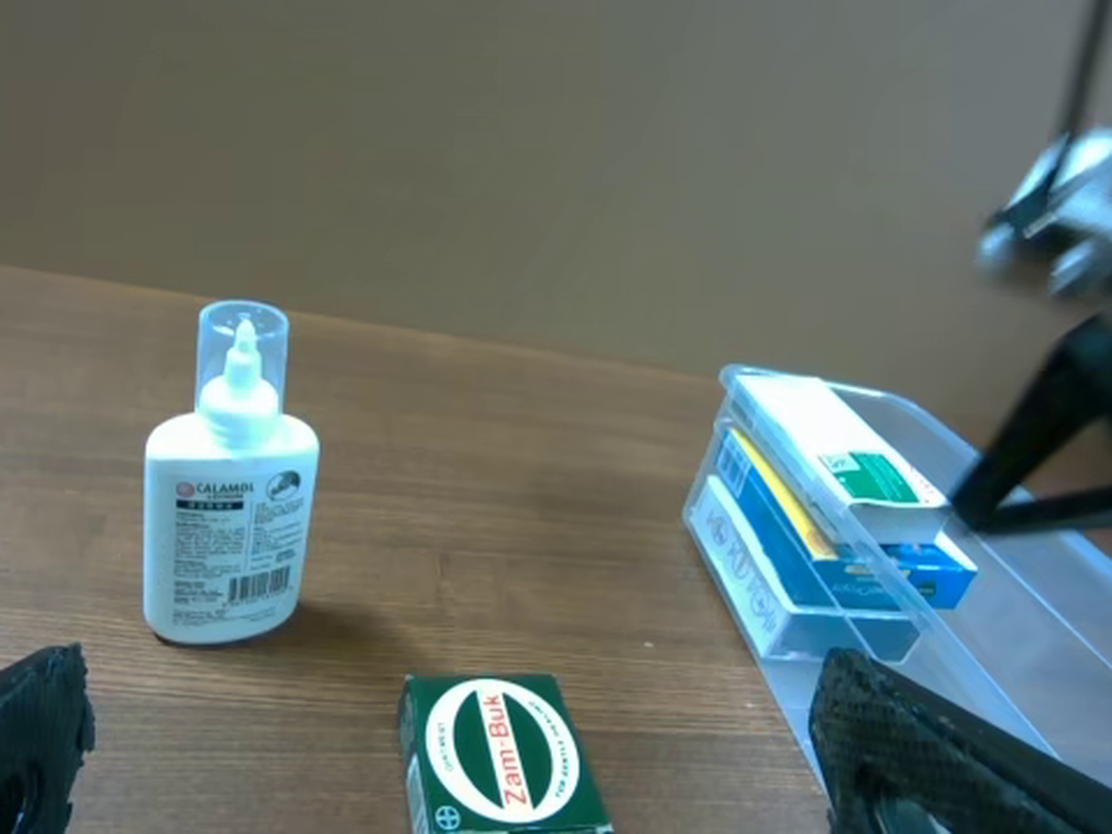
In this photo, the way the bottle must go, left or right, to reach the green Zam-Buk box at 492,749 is right.
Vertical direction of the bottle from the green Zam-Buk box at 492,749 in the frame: up
